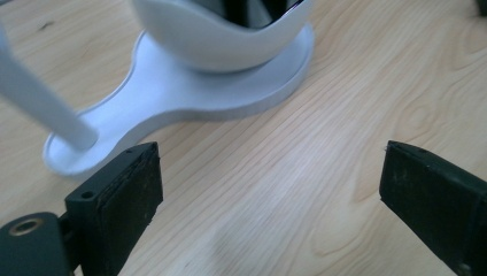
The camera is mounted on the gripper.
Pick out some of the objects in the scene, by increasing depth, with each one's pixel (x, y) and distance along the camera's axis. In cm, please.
1. white bowl: [195, 35]; 14.9 cm
2. white plastic stand: [157, 91]; 20.7 cm

